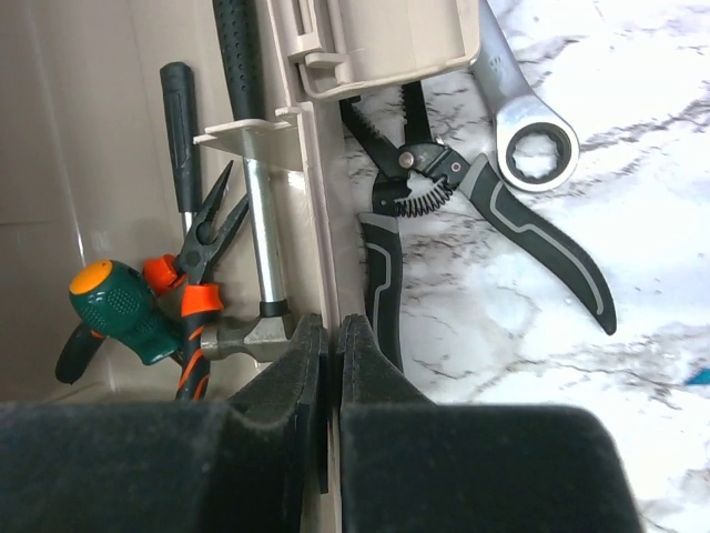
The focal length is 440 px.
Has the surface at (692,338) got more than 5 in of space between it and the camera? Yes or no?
yes

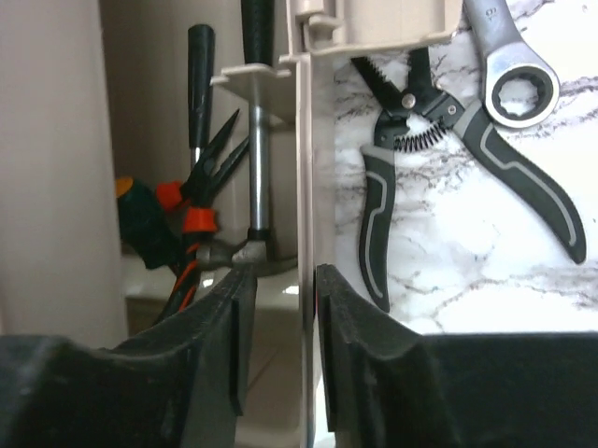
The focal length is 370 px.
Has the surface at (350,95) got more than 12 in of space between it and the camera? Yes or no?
no

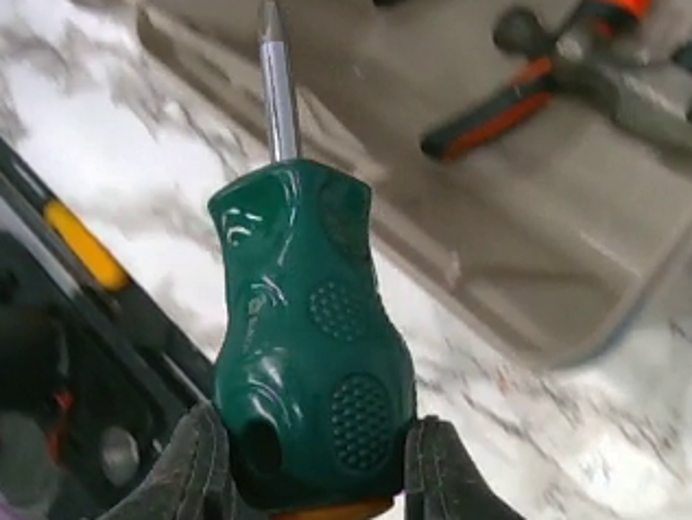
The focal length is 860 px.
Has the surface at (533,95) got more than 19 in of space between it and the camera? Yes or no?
no

